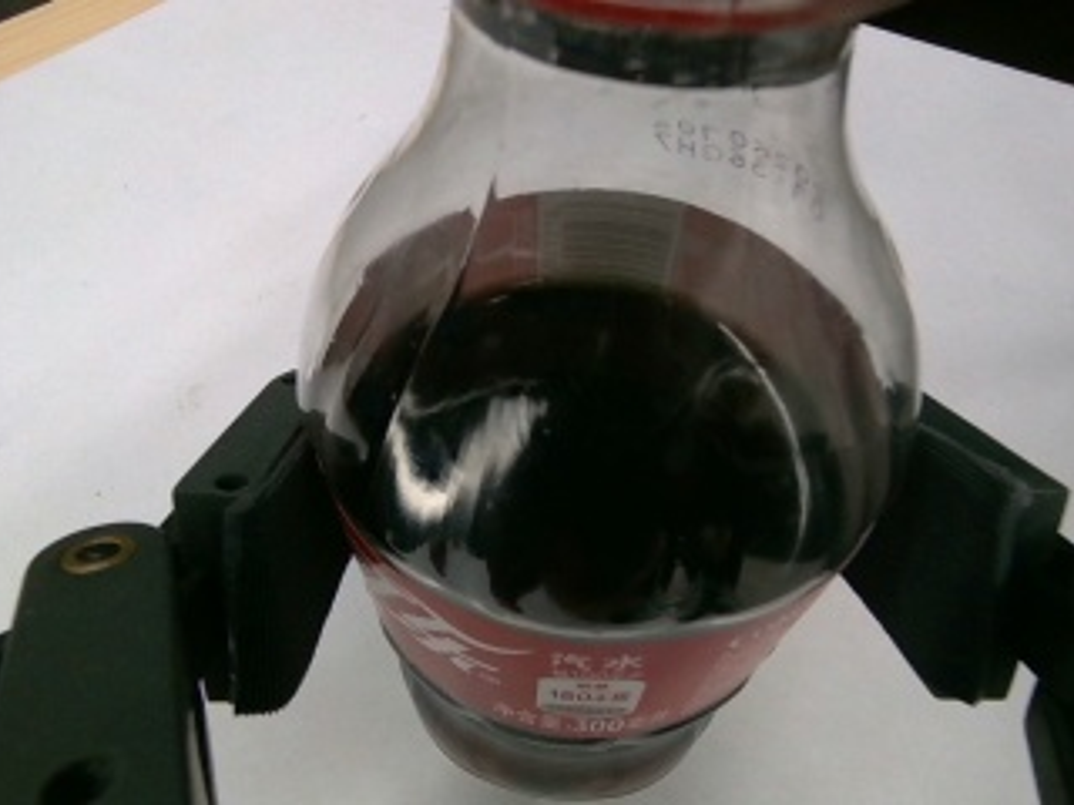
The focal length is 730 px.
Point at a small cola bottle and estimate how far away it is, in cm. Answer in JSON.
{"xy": [612, 397], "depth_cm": 6.6}
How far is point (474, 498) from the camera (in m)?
0.07
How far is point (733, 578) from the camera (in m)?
0.07
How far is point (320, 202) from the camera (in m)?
0.29
